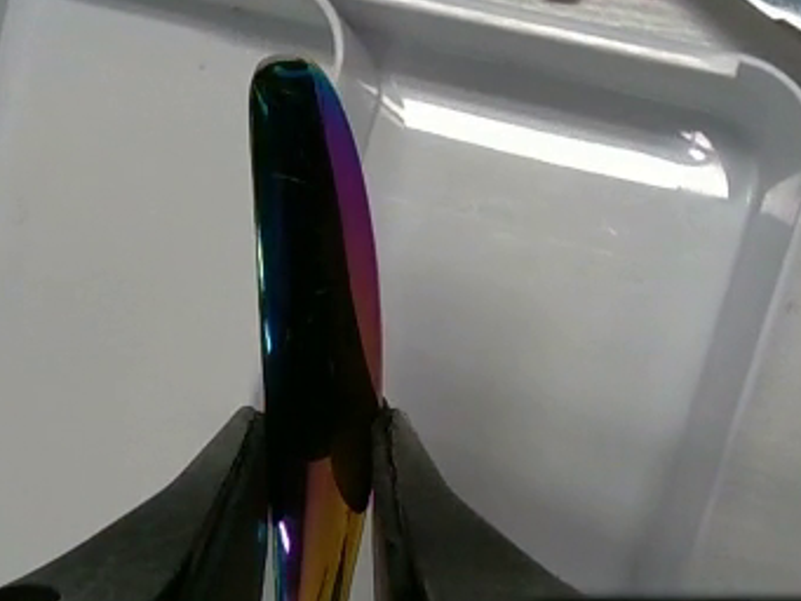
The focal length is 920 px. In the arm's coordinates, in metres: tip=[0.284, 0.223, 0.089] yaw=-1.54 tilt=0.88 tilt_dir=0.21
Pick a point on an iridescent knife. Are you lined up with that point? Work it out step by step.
Iridescent knife: at (311, 226)
Where the gripper would land, going straight down: (323, 433)
Error right in the picture: about 0.005 m
Error up in the picture: about 0.031 m
Picture right, in the arm's axes = (cos(yaw), sin(yaw)) = (cos(-1.54), sin(-1.54)) = (0.031, -1.000)
Picture up, in the arm's axes = (-sin(yaw), cos(yaw)) = (1.000, 0.031)
Move = error right * picture right + error up * picture up = 0.005 * (0.031, -1.000) + 0.031 * (1.000, 0.031) = (0.031, -0.004) m
Goal = tip + move = (0.284, 0.223) + (0.031, -0.004) = (0.315, 0.219) m
Distance to move = sqrt(0.031^2 + (-0.004)^2) = 0.031 m
Lined up (within 0.02 m)? 0.031 >= 0.02, so no
